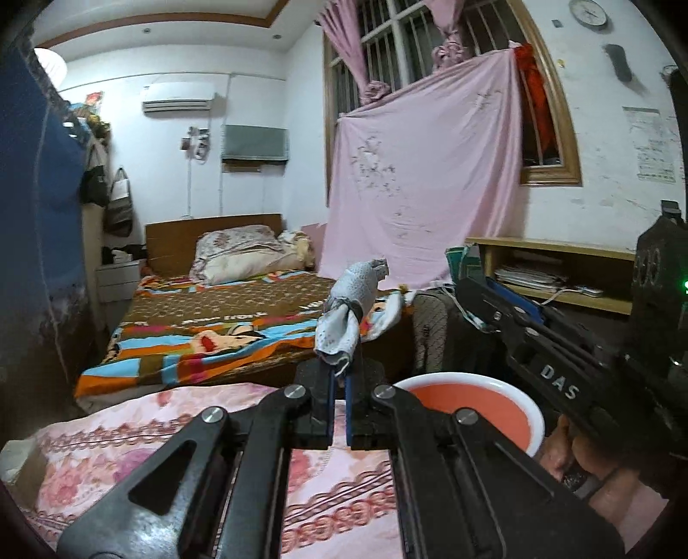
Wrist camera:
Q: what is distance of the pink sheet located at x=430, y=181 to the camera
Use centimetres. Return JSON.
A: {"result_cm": 123.7}
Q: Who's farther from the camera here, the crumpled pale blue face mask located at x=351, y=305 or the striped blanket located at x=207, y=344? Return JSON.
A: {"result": "striped blanket"}
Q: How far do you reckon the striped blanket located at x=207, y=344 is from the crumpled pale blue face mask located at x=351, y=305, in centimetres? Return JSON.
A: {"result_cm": 80.7}
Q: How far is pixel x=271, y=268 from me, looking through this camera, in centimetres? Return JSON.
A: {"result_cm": 210.6}
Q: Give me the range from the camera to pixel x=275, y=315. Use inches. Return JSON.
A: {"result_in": 44.6}
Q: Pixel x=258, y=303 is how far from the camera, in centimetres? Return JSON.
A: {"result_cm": 130.9}
